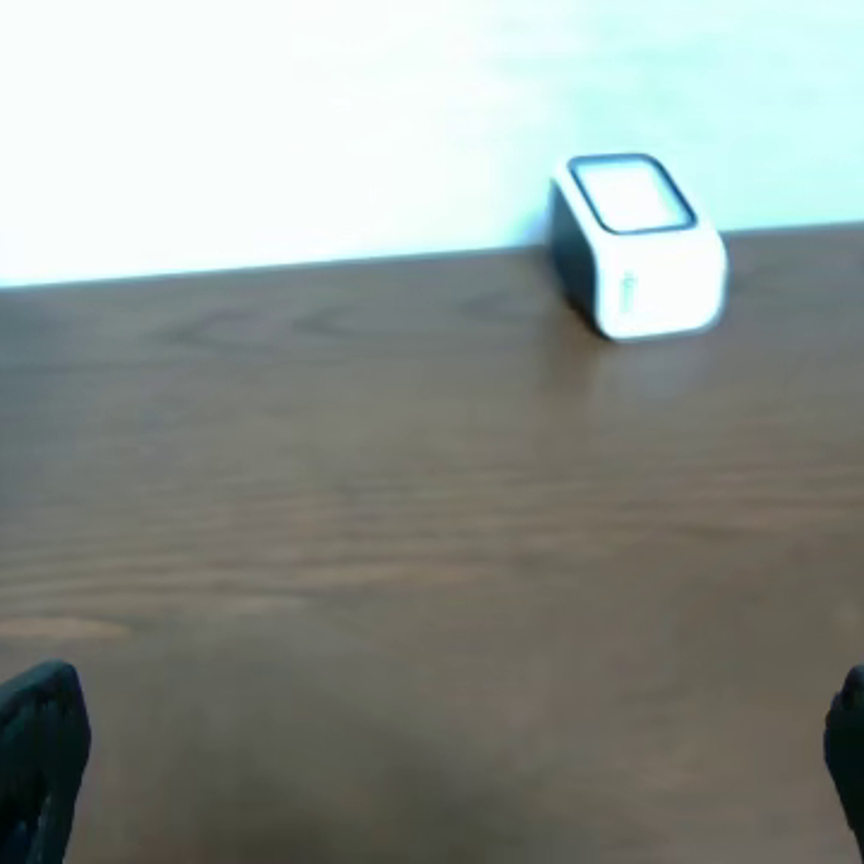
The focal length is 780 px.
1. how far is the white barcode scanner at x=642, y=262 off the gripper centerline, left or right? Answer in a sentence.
Laterally, the white barcode scanner at x=642, y=262 lies away from the gripper tips by 11.8 centimetres to the right.
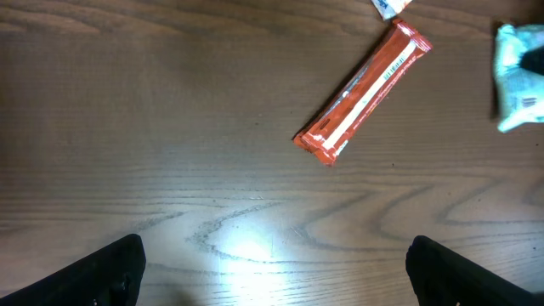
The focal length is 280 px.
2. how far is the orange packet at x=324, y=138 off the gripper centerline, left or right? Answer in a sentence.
Laterally, the orange packet at x=324, y=138 lies away from the gripper tips by 5.4 centimetres to the right.
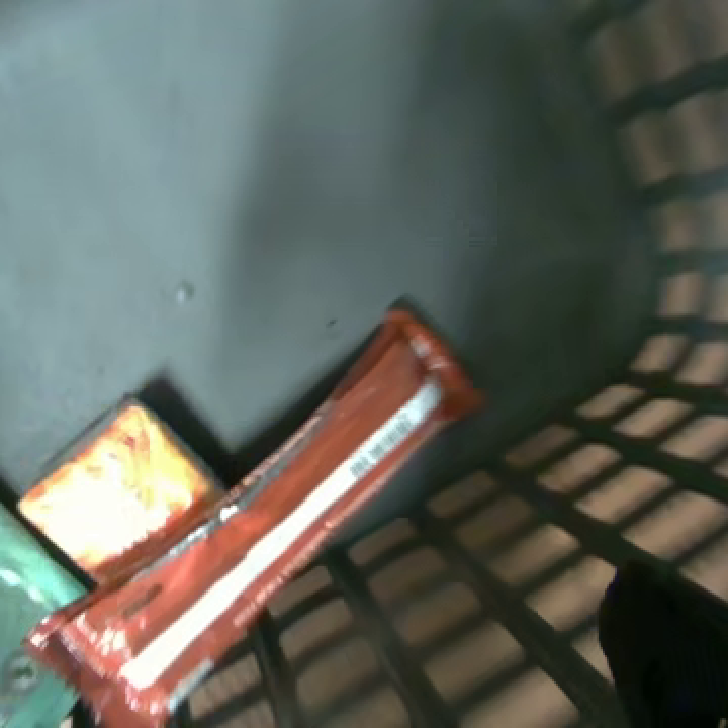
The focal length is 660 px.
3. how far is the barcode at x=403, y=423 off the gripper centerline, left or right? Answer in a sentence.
Laterally, the barcode at x=403, y=423 lies away from the gripper tips by 4.3 centimetres to the right.
